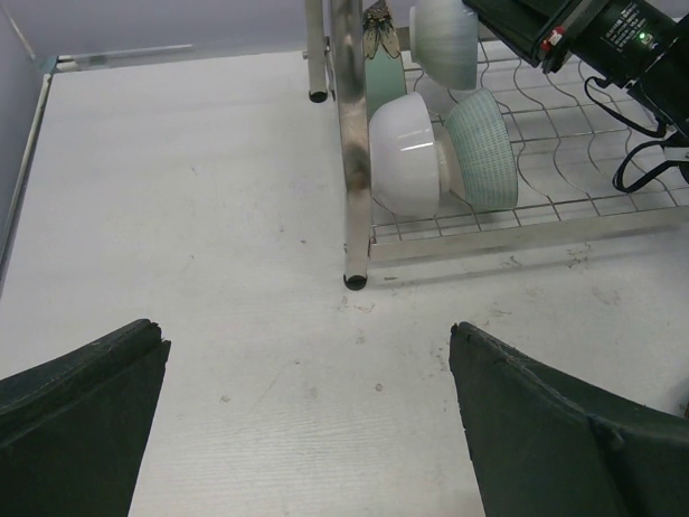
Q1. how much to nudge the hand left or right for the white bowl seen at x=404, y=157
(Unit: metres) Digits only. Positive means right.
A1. +0.070

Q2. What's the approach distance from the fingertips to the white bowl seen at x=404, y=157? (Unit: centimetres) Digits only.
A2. 24.2

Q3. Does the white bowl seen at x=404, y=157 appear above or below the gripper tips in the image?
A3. above

